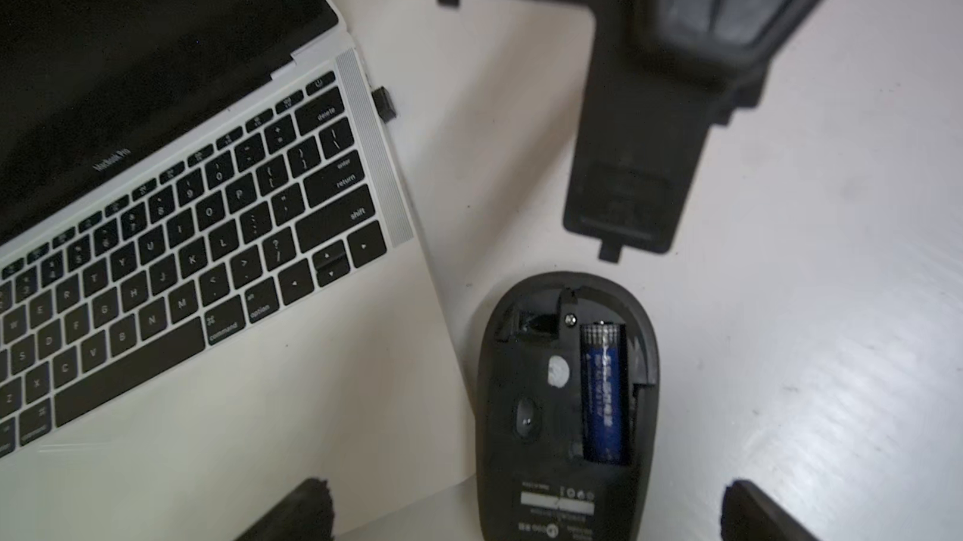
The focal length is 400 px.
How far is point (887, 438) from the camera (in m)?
0.131
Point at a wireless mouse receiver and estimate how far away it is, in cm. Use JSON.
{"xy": [384, 103], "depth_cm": 19.7}
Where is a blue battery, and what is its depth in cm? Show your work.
Pixel: (605, 389)
Edges: (582, 394), (628, 393)
Span in the image = √((628 - 582)² + (394 - 393)²) = 46 px
Actual span ≈ 1.5 cm
Distance = focal length × actual span / span in the image = 400 × 1.5 / 46 = 13.0 cm
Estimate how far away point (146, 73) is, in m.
0.196
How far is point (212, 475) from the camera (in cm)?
18.8
